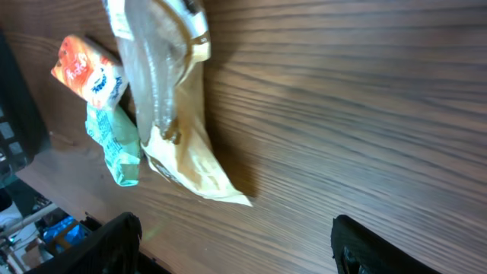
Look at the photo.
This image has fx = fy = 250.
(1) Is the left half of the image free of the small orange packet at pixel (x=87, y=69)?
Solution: no
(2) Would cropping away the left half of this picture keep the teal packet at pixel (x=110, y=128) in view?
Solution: no
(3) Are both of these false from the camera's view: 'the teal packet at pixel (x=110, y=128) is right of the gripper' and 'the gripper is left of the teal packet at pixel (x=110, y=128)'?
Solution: yes
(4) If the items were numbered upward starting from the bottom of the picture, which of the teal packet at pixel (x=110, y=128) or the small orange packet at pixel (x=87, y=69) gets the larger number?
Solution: the small orange packet
